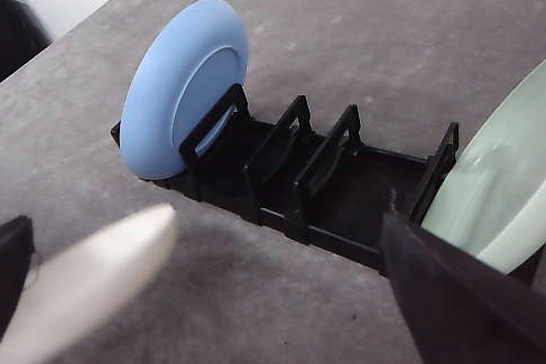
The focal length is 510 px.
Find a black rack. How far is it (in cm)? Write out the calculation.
Position in the image: (312, 186)
Edges: (203, 118), (431, 202)
Apparent span = √((431 - 203)² + (202 - 118)²) = 243 px
Actual span ≈ 22.4 cm
Distance = focal length · actual span / apparent span = 510 · 22.4 / 243 = 47.0 cm
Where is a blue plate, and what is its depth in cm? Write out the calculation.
Position in the image: (196, 57)
Edges: (128, 165), (233, 10)
Apparent span = √((233 - 128)² + (165 - 10)²) = 187 px
Actual span ≈ 18.2 cm
Distance = focal length · actual span / apparent span = 510 · 18.2 / 187 = 49.6 cm
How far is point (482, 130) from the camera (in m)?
0.419
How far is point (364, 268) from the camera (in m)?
0.420
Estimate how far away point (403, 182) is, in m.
0.462
